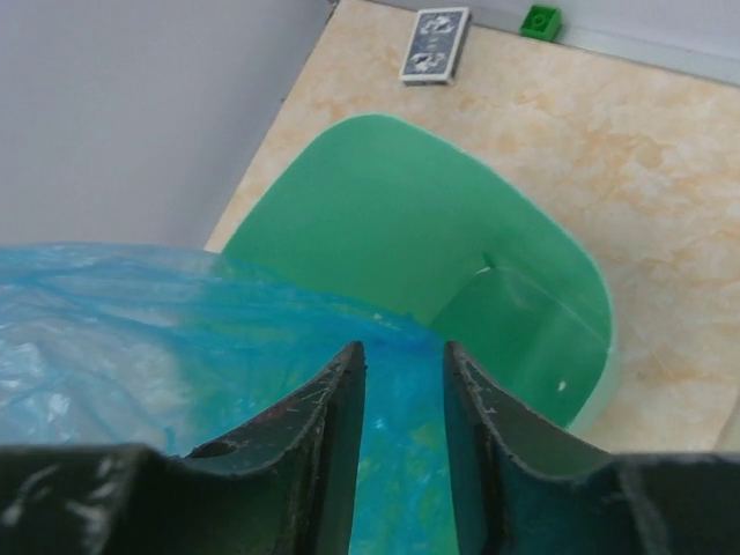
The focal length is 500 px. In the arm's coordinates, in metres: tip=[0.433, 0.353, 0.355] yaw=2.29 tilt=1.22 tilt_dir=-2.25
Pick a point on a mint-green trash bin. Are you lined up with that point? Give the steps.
Mint-green trash bin: pixel (434, 231)
Going straight down, the gripper lands at: (567, 410)
Offset right in the picture ≈ -0.073 m
Offset up in the picture ≈ 0.132 m
Picture right, in the arm's axes = (cos(yaw), sin(yaw)) = (cos(2.29), sin(2.29)) = (-0.659, 0.752)
Picture up, in the arm's axes = (-sin(yaw), cos(yaw)) = (-0.752, -0.659)
Move = offset right × picture right + offset up × picture up = -0.073 × (-0.659, 0.752) + 0.132 × (-0.752, -0.659) = (-0.051, -0.142) m
Target = tip + move = (0.433, 0.353) + (-0.051, -0.142) = (0.382, 0.211) m
Length of the move = √((-0.051)² + (-0.142)²) = 0.151 m
Lined up (within 0.02 m)? 0.151 ≥ 0.02, so no
